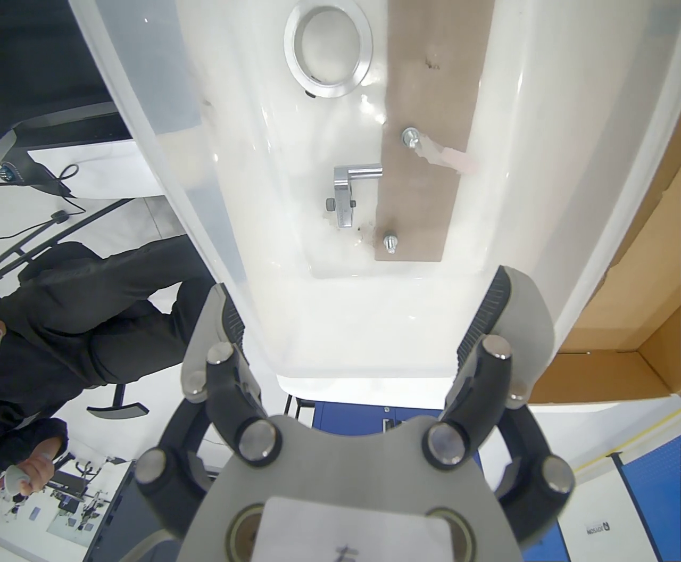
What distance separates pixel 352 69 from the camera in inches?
5.71

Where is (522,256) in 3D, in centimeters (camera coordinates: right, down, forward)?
(16.1, -0.7, 23.5)

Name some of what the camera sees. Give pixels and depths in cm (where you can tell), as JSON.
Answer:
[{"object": "ring", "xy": [327, 54]}, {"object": "clear shallow tray", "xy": [159, 132]}, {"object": "L-shaped bracket", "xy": [349, 191], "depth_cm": 17.8}, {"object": "brown strip", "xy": [425, 96], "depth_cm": 15.8}]

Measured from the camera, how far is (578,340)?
0.296 metres

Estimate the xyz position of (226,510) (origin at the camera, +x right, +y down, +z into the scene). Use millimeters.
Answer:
(-28, 51, 49)

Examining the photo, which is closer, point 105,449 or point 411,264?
point 411,264

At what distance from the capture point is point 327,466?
54 mm

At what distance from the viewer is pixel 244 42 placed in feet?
0.459

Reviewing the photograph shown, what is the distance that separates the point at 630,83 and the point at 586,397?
30.9cm

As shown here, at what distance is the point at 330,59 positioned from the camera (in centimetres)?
14.5

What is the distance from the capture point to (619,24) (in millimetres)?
133

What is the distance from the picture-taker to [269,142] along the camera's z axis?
17.4 cm

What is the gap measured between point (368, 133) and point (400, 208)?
0.215 ft

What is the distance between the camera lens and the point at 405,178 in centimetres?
19.0

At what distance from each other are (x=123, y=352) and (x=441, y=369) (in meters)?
0.956

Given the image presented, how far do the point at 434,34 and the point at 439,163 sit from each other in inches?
2.92

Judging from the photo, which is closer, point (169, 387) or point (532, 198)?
point (532, 198)
